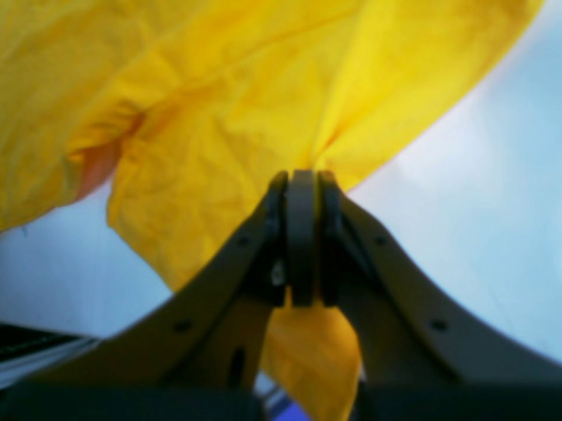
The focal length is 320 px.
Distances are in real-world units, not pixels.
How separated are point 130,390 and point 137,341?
0.058 ft

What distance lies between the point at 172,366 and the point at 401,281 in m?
0.046

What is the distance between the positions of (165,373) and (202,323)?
1.2cm

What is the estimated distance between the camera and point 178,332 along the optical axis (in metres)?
0.059

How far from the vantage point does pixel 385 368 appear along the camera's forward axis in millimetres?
70

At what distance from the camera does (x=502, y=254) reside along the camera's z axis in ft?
0.444

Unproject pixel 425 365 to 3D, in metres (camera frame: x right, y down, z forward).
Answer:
(0.025, 0.027, 0.053)

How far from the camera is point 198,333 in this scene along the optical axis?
59 millimetres

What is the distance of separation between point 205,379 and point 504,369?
5.0 centimetres

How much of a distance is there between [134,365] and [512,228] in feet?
0.493

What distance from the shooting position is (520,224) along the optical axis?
13.1 cm

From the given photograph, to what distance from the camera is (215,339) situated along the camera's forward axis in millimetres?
62

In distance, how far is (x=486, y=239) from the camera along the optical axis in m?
0.139

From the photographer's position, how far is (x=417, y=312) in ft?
0.190

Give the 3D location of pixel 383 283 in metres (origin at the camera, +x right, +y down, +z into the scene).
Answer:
(0.022, 0.016, 0.066)

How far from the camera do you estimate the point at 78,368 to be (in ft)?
0.171

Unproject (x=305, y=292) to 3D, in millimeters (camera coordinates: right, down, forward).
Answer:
(8, 24, 94)
